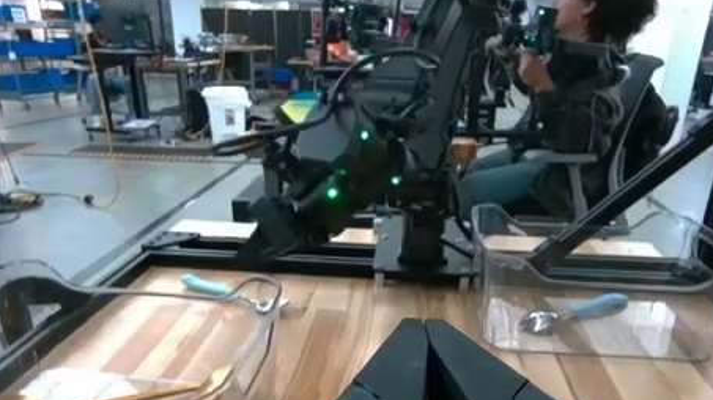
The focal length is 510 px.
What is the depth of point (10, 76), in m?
4.643
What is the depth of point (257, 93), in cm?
487.6
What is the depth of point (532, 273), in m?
0.503
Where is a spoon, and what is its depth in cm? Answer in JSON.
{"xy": [539, 323], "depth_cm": 51.4}
